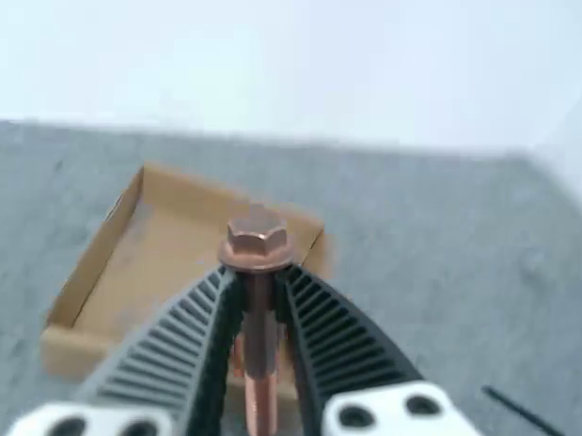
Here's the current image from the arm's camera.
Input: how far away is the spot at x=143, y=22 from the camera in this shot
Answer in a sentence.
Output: The distance between the lens and the spot at x=143, y=22 is 36.5 centimeters.
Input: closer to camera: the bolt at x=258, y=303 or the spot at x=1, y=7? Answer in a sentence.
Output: Of the bolt at x=258, y=303 and the spot at x=1, y=7, nearest the camera position is the bolt at x=258, y=303.
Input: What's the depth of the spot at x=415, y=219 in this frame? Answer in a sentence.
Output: The camera sees the spot at x=415, y=219 at a depth of 46.4 centimeters.
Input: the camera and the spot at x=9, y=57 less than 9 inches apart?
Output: No.
